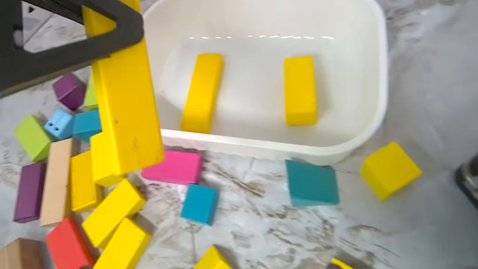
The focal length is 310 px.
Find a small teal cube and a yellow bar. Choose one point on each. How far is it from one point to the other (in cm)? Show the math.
Small teal cube: at (199, 207), depth ≈ 29.0 cm
Yellow bar: at (300, 96), depth ≈ 28.9 cm
Difference in the image plane ≈ 13.5 cm
Depth difference = 29.0 - 28.9 = 0.1 cm
Distance = √(difference in the image plane² + depth difference²) = √(13.5² + 0.1²) = 13.5 cm
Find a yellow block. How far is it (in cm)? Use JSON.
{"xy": [208, 67], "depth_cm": 34.8}
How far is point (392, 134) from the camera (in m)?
0.284
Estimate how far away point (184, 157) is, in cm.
31.6
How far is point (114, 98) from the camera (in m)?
0.161
